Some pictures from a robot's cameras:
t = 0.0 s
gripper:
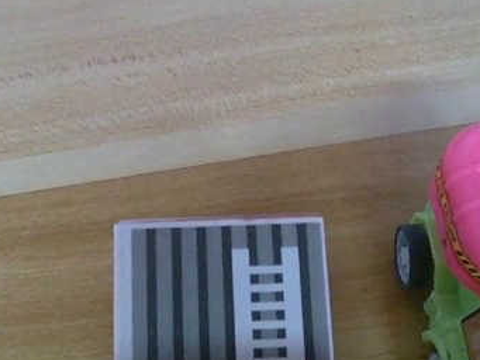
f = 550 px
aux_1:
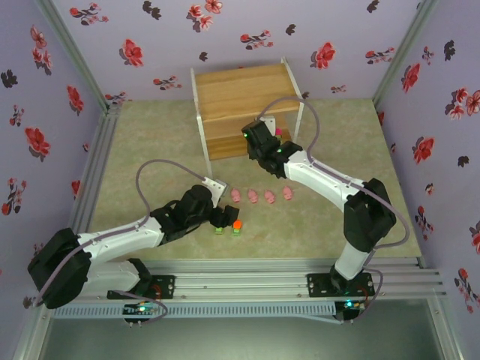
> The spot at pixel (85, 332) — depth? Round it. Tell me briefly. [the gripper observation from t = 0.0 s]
Around 11 cm.
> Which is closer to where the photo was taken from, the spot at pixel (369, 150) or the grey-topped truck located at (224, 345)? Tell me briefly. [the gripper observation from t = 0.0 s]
The grey-topped truck located at (224, 345) is closest.
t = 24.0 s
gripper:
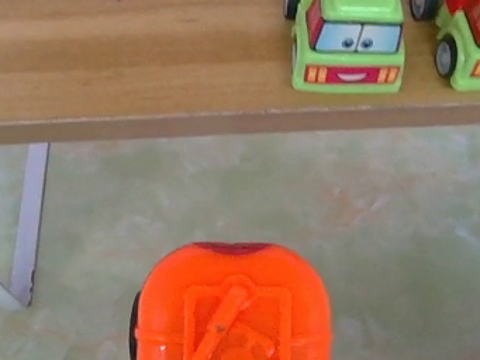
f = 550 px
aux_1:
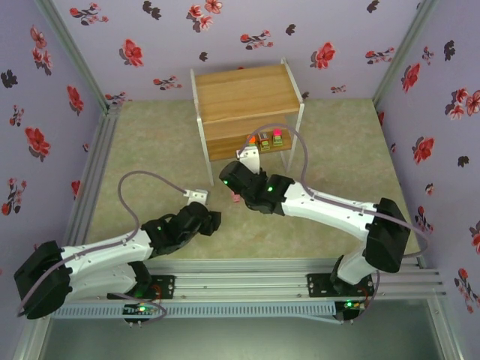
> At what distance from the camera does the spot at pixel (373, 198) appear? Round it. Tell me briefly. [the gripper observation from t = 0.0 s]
Depth: 12 cm.
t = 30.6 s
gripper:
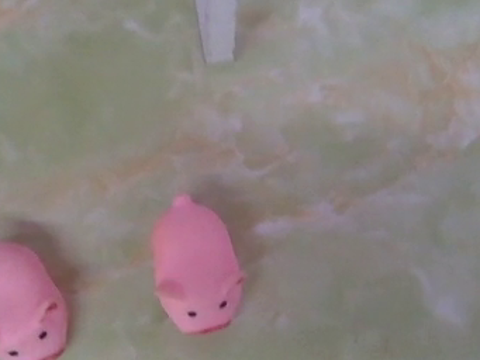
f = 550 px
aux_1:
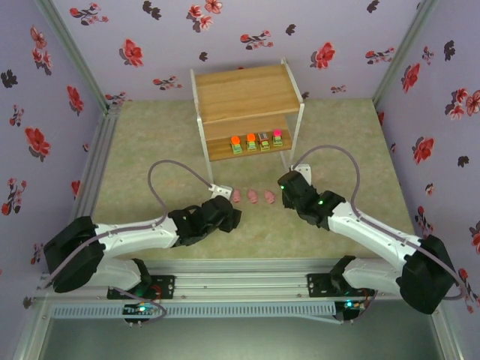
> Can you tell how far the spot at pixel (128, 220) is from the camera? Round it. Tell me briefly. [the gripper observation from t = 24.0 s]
It's about 31 cm away.
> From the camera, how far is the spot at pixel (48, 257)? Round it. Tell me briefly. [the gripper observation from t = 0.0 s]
The camera is 12 cm from the spot at pixel (48, 257).
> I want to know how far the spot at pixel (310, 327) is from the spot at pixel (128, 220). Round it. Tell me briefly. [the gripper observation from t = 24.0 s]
That's roughly 26 cm.
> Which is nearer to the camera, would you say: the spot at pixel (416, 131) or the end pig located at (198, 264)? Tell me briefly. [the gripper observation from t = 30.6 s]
The end pig located at (198, 264).
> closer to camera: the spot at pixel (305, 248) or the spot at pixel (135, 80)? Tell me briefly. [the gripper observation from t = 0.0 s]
Looks like the spot at pixel (305, 248).
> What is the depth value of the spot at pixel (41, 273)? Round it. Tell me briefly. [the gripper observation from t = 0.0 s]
11 cm from the camera.
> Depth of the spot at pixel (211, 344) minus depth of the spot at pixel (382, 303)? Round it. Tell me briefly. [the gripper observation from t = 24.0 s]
Looks like -23 cm.
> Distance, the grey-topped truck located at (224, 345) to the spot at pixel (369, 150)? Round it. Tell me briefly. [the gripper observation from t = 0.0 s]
Roughly 8 cm in a straight line.
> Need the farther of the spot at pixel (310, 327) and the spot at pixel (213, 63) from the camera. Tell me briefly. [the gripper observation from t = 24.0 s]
The spot at pixel (213, 63).
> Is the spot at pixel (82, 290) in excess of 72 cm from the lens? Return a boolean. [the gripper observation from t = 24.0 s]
False
